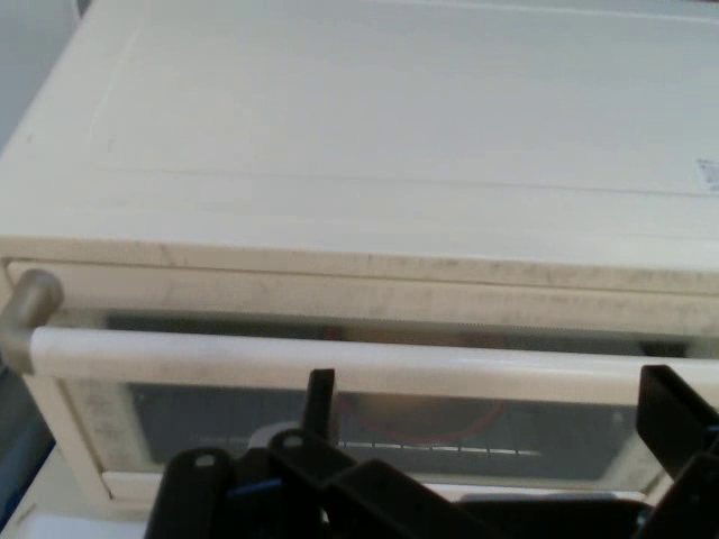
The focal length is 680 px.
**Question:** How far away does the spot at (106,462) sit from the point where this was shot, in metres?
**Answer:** 0.486

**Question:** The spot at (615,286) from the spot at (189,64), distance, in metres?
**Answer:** 0.287

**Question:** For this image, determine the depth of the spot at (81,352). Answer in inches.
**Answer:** 12.1

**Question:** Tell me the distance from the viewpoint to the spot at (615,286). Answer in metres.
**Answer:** 0.342

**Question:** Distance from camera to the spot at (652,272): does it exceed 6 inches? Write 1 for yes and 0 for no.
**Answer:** 1

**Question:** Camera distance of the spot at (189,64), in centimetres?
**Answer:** 43.1

